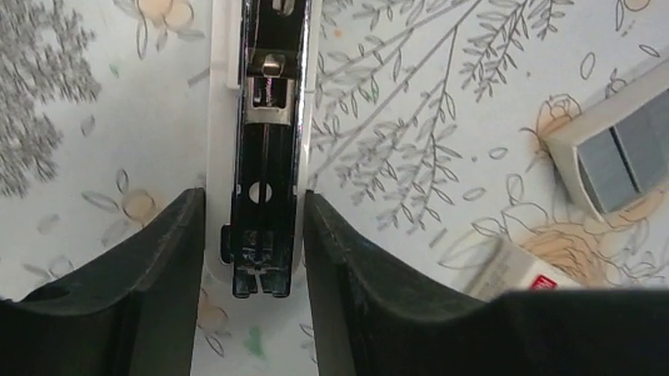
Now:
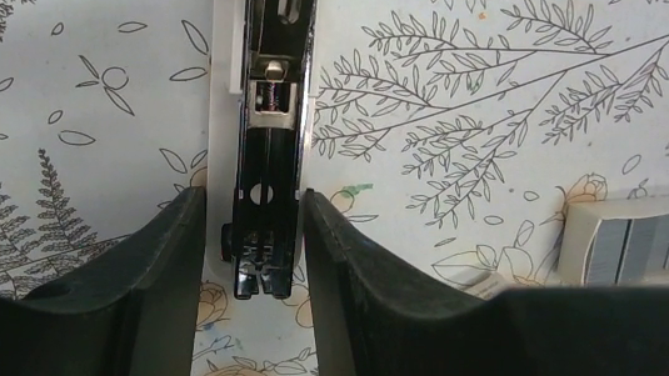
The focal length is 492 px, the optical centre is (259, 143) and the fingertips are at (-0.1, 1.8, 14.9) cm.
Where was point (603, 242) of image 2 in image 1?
[595, 162]
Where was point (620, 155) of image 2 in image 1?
[570, 64]
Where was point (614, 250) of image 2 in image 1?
[614, 162]
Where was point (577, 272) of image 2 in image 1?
[586, 202]
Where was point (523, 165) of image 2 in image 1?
[471, 131]
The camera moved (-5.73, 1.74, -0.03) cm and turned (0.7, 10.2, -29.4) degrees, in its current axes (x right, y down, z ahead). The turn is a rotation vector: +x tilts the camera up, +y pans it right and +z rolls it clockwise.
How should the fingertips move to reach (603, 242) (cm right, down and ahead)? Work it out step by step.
Same point in image 1: (595, 162)
Lens distortion: small
Corrected for the turn = (595, 162) rotated by (-0.7, -10.2, 29.4) degrees = (436, 293)
Parallax in x = 436 − 603 = -167 px
Pixels from centre = 436 − 259 = 177 px
Depth = (focal length × move right − pixels from centre × move ahead) / parallax = (492 × (-5.73) − 177 × (-0.03)) / (-167) = (-2819.16 − (-5.31)) / (-167) = -2813.85 / (-167) = 16.8 cm
Right of the camera ≈ 11.9 cm
Down from the camera ≈ 3.5 cm
From the fingertips = (right, down, depth) − fingertips = (11.9, 3.5, 16.8) − (-0.1, 1.8, 14.9) = (12.0, 1.7, 1.9) cm
Is that point where the fingertips would close? no
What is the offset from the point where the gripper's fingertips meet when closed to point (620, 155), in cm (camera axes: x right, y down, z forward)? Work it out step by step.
Same point in image 1: (570, 64)
Lens distortion: small
Corrected for the turn = (570, 64) rotated by (-0.7, -10.2, 29.4) degrees = (459, 204)
Parallax in x = 459 − 620 = -161 px
Pixels from centre = 459 − 259 = 200 px
Depth = (focal length × move right − pixels from centre × move ahead) / parallax = (492 × (-5.73) − 200 × (-0.03)) / (-161) = (-2819.16 − (-6)) / (-161) = -2813.16 / (-161) = 17.5 cm
Right of the camera ≈ 13.1 cm
Down from the camera ≈ 0.4 cm
From the fingertips = (right, down, depth) − fingertips = (13.1, 0.4, 17.5) − (-0.1, 1.8, 14.9) = (13.2, -1.4, 2.6) cm
Is that point where the fingertips would close? no
